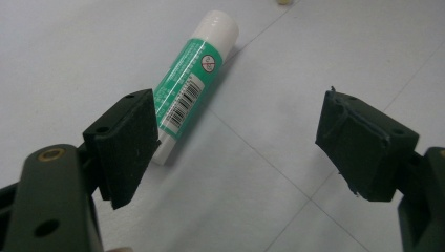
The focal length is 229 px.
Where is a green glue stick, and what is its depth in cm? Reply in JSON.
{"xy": [191, 86], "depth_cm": 12.3}
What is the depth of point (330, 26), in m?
0.156
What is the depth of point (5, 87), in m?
0.167
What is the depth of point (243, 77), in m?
0.147
